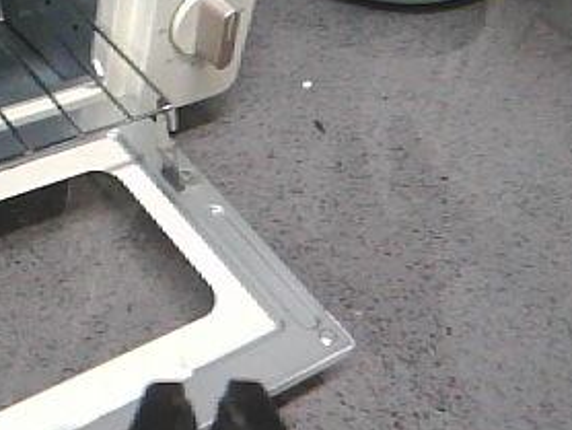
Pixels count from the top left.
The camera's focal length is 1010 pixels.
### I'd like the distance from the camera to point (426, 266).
47.8 cm

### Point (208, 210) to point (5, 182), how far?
8.4 cm

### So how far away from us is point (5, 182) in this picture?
40.8 cm

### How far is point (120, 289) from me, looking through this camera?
42.6 cm

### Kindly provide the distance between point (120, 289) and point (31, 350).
4.9 cm

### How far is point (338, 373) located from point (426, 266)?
8.3 cm

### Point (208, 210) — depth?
41.7 cm

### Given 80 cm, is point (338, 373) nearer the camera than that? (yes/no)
yes

